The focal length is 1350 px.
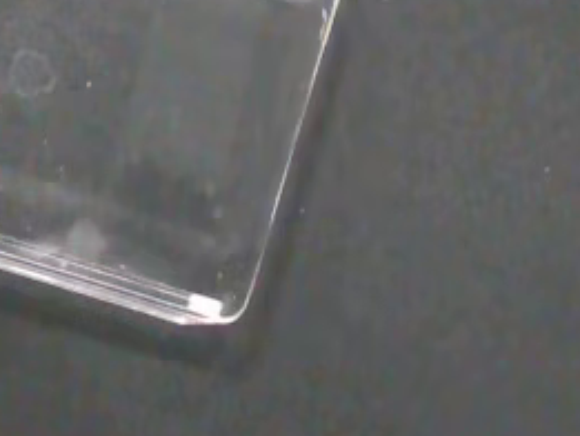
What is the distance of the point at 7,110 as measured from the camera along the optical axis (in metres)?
0.311

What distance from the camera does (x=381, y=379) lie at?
306mm

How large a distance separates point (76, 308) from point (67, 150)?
0.121ft

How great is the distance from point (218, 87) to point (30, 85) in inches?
1.69

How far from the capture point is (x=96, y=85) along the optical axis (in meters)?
0.317

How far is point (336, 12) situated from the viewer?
0.337 metres

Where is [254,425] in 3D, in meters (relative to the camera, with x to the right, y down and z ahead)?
(-0.008, 0.045, 0.297)

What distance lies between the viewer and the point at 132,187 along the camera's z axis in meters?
0.310

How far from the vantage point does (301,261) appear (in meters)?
0.312

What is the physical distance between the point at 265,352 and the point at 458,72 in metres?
0.089

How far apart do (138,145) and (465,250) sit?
80 mm

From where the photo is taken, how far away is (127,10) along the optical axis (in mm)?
325

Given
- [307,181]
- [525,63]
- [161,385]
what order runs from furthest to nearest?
[525,63]
[307,181]
[161,385]

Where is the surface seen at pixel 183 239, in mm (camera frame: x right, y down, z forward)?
(-24, 5, 308)

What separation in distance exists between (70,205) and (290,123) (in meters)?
0.055

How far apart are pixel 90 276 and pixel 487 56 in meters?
0.115

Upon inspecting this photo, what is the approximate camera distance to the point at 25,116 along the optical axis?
311mm

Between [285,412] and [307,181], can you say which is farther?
[307,181]

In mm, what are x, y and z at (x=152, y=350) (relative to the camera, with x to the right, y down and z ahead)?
(-30, 29, 299)

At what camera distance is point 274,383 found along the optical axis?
30.1cm

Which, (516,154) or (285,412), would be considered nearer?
(285,412)

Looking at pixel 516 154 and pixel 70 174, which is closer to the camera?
pixel 70 174

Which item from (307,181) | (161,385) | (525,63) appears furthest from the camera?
(525,63)
